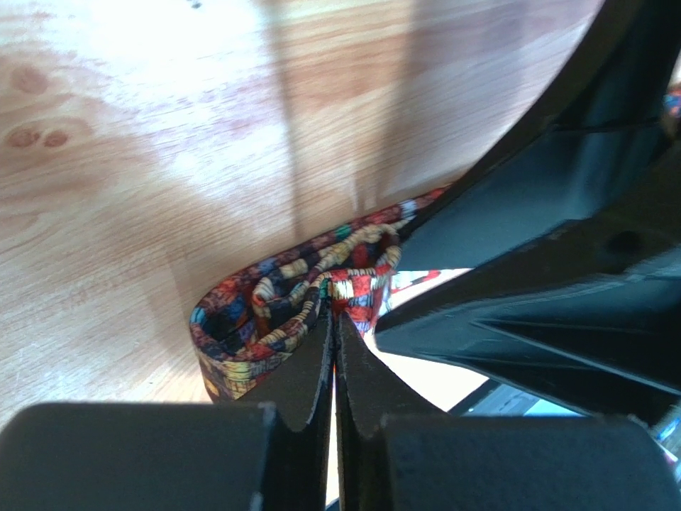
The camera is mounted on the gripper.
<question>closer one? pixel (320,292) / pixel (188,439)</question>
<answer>I'd say pixel (188,439).</answer>
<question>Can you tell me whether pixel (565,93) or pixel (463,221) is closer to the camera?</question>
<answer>Pixel (565,93), it seems.</answer>
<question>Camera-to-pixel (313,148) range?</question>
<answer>Depth: 13.0 cm.</answer>
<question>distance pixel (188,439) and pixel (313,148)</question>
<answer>Around 10.7 cm, point to point.</answer>
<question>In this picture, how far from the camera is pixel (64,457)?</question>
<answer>Depth: 3.1 cm.</answer>
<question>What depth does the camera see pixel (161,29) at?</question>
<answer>Around 9.0 cm.</answer>
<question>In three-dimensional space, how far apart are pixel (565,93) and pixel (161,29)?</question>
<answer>Looks like 9.8 cm.</answer>
